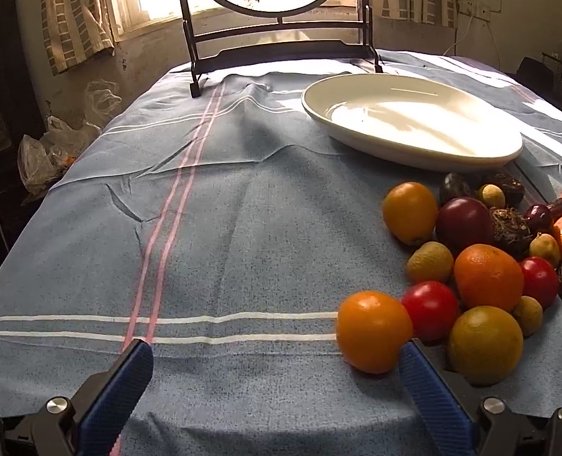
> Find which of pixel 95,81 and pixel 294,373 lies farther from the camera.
pixel 95,81
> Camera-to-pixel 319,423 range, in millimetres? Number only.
96
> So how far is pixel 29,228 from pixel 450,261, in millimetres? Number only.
366
